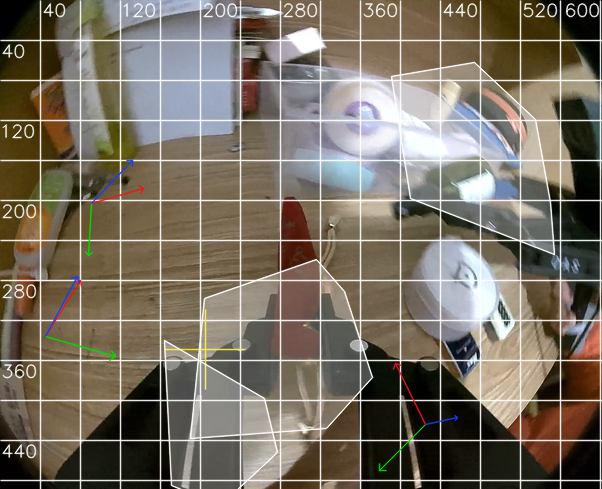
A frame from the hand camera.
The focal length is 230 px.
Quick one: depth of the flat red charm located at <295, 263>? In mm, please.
97 mm

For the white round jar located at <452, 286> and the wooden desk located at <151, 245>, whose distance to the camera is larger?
The wooden desk

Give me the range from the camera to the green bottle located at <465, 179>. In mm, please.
132 mm

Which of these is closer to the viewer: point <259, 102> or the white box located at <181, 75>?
The white box located at <181, 75>

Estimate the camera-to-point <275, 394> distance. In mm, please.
102 mm

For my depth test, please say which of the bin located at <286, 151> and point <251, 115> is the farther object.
Point <251, 115>

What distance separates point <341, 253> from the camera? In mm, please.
159 mm

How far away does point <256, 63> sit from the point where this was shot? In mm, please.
201 mm

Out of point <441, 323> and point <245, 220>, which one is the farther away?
Point <245, 220>

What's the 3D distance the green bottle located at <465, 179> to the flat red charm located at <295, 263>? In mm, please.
138 mm

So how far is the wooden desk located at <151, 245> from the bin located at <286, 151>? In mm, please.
114 mm

